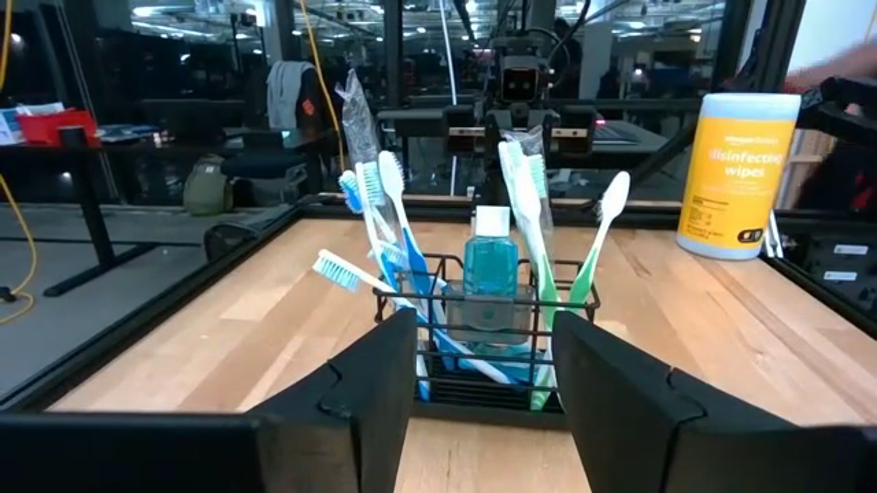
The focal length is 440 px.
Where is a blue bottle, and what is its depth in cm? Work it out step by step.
Location: (491, 248)
Endpoints: (488, 329), (493, 207)
Size in the image = √((493 - 488)² + (329 - 207)²) = 122 px
Physical size ≈ 8.1 cm
Distance = focal length × physical size / size in the image = 440 × 8.1 / 122 = 29.2 cm
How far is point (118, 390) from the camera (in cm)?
36.0
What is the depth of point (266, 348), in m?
0.42
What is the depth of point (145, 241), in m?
3.08
